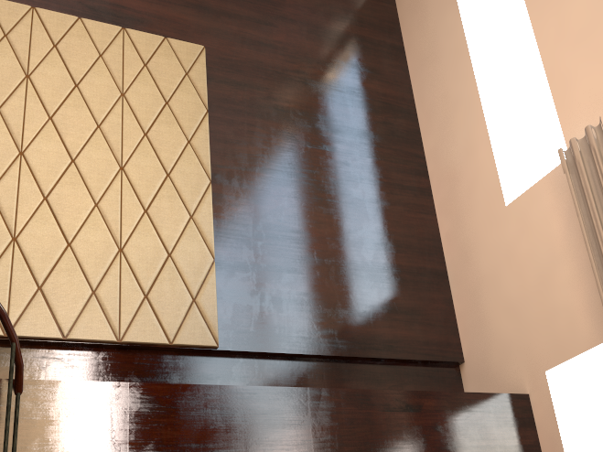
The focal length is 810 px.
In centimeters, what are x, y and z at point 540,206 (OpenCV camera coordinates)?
(156, -13, 523)

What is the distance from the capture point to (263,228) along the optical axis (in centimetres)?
558

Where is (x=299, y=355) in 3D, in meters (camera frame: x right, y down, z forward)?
(-0.01, 0.84, 5.27)

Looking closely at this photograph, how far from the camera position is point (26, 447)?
3.75 meters

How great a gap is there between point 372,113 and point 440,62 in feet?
2.27

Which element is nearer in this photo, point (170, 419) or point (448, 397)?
point (170, 419)

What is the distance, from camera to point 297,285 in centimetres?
548

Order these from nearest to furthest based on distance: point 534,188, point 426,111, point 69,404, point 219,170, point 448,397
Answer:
point 69,404
point 448,397
point 534,188
point 219,170
point 426,111

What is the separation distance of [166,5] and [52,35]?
0.96 meters

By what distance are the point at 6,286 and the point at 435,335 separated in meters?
2.86

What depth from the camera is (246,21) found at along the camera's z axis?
6.43 metres

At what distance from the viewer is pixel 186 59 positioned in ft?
19.5

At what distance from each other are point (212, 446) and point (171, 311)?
110cm

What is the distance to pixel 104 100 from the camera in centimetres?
548

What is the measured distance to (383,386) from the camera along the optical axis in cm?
547

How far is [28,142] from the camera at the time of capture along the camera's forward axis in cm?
512

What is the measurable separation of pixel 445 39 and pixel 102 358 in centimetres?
368

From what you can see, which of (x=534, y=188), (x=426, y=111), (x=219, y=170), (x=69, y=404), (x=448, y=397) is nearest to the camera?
(x=69, y=404)

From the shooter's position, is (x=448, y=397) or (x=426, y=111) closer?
(x=448, y=397)

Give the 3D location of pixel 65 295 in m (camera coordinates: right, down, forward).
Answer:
(-1.34, 0.40, 4.75)

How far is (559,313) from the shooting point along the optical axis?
4.95m

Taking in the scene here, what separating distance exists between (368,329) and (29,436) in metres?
2.46

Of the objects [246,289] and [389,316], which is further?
[389,316]
